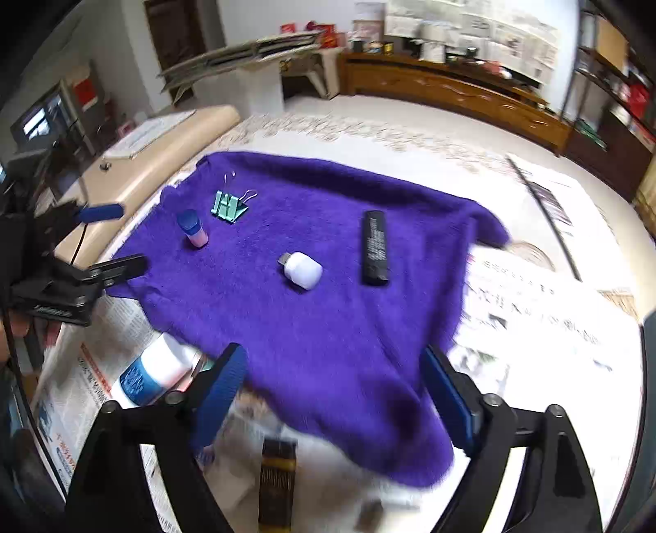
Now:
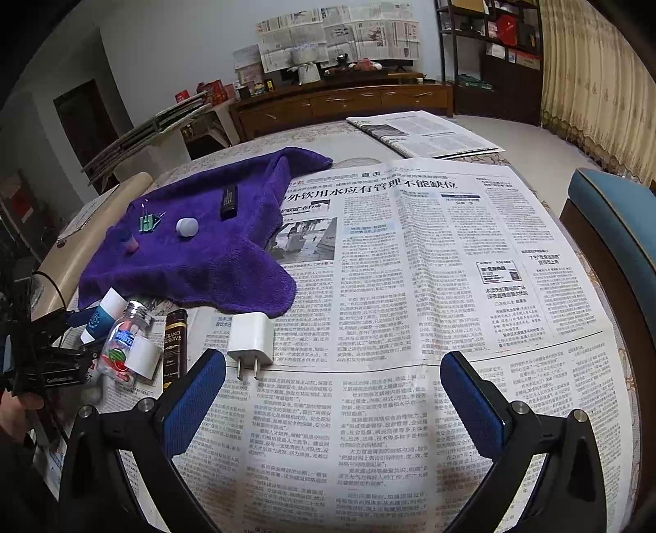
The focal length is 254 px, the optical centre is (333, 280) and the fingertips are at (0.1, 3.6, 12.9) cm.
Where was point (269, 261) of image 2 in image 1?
[446, 447]
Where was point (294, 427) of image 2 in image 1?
out of view
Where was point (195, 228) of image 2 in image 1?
[316, 279]
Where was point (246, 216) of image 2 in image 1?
[403, 294]
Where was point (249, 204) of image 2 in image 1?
[409, 270]
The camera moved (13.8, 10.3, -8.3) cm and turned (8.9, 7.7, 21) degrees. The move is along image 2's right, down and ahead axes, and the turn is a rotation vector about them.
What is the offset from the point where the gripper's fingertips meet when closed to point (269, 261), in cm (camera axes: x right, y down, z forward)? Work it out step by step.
In image 1: (446, 447)
Lens distortion: too large to triangulate
Depth ~ 19.8 cm
Right of the camera = (x - centre x) * depth / focal length = (269 - 333) * 19.8 / 254 = -5.0 cm
Down from the camera = (y - centre y) * depth / focal length = (261 - 280) * 19.8 / 254 = -1.5 cm
Offset = (right, down, depth) - fingertips = (-5.0, -1.5, 19.8) - (0.1, 3.6, 12.9) = (-5.1, -5.1, 6.9) cm
Would the fingertips close on that exact spot? no
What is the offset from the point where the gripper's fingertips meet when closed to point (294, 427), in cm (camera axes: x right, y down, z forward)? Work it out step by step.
In image 1: out of view, so can't triangulate
Depth ~ 13.6 cm
Right of the camera ~ -2.4 cm
Down from the camera ~ 9.1 cm
Offset = (right, down, depth) - fingertips = (-2.4, 9.1, 13.6) - (0.1, 3.6, 12.9) = (-2.5, 5.5, 0.7) cm
Would the fingertips close on that exact spot? no
